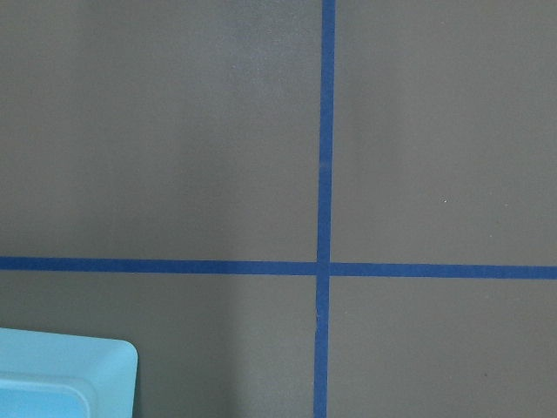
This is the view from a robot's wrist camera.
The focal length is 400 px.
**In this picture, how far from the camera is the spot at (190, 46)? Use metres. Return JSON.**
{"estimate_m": 0.309}

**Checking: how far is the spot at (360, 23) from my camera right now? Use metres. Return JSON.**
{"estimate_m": 0.311}

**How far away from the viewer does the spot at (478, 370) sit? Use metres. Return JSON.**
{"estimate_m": 0.309}

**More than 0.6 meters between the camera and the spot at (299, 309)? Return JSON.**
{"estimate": false}

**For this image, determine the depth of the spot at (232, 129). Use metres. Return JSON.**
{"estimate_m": 0.309}

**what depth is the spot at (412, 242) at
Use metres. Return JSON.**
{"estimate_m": 0.309}

